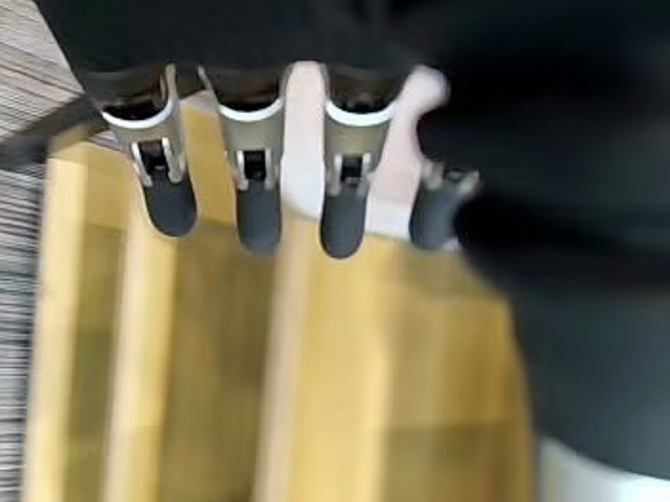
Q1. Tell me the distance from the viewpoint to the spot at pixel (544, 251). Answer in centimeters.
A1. About 6.6 cm

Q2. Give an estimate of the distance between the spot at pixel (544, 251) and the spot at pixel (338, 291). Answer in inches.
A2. About 10.3 in

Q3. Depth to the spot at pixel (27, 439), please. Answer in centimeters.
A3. About 61.4 cm

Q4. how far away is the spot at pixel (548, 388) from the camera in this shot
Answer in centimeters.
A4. About 7.6 cm

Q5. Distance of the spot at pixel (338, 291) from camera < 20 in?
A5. Yes

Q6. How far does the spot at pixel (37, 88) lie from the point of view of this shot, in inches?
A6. About 25.1 in

